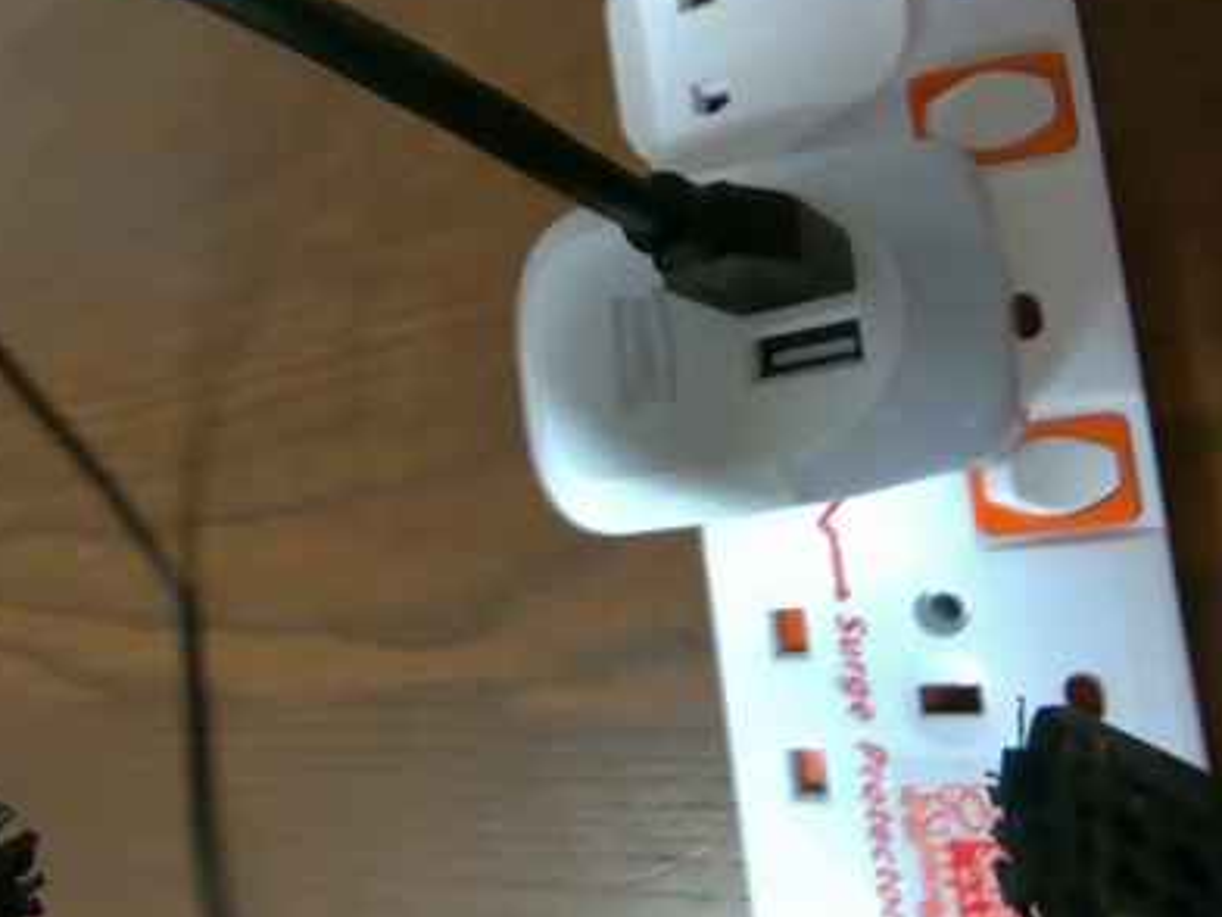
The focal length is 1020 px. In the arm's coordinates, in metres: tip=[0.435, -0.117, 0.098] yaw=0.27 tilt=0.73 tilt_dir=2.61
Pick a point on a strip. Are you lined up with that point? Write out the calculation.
Strip: at (899, 778)
Going straight down, the gripper lands at: (740, 703)
Offset right in the picture ≈ 0.025 m
Offset up in the picture ≈ -0.009 m
Picture right, in the arm's axes = (cos(yaw), sin(yaw)) = (cos(0.27), sin(0.27)) = (0.964, 0.267)
Picture up, in the arm's axes = (-sin(yaw), cos(yaw)) = (-0.267, 0.964)
Move = offset right × picture right + offset up × picture up = 0.025 × (0.964, 0.267) + (-0.009) × (-0.267, 0.964) = (0.027, -0.002) m
New position = tip + move = (0.435, -0.117) + (0.027, -0.002) = (0.462, -0.119) m
Distance to move = √(0.027² + (-0.002)²) = 0.027 m
Lined up (within 0.02 m)? 0.027 ≥ 0.02, so no
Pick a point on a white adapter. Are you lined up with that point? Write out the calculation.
White adapter: at (759, 372)
Going straight down, the gripper lands at: (740, 703)
Offset right in the picture ≈ 0.014 m
Offset up in the picture ≈ 0.049 m
Picture right, in the arm's axes = (cos(yaw), sin(yaw)) = (cos(0.27), sin(0.27)) = (0.964, 0.267)
Picture up, in the arm's axes = (-sin(yaw), cos(yaw)) = (-0.267, 0.964)
Move = offset right × picture right + offset up × picture up = 0.014 × (0.964, 0.267) + 0.049 × (-0.267, 0.964) = (0.000, 0.051) m
New position = tip + move = (0.435, -0.117) + (0.000, 0.051) = (0.435, -0.066) m
Distance to move = √(0.000² + 0.051²) = 0.051 m
Lined up (within 0.02 m)? 0.051 ≥ 0.02, so no
